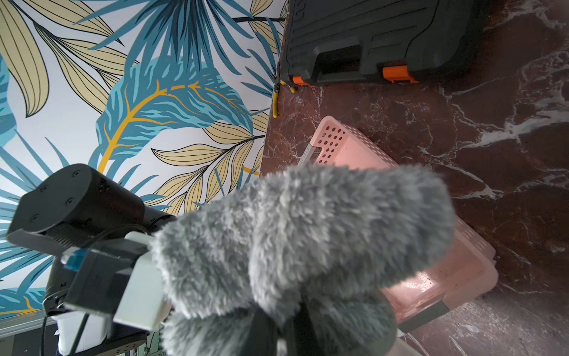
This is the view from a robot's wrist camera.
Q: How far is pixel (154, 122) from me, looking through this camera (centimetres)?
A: I'd estimate 57.4 centimetres.
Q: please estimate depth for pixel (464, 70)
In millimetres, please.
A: Around 264 millimetres.
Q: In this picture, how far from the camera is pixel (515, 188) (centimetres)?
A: About 23.6 centimetres.
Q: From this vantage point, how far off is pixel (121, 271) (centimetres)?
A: Approximately 10.0 centimetres.
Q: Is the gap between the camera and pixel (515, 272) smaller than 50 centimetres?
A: Yes
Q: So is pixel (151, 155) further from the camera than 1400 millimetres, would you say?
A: No
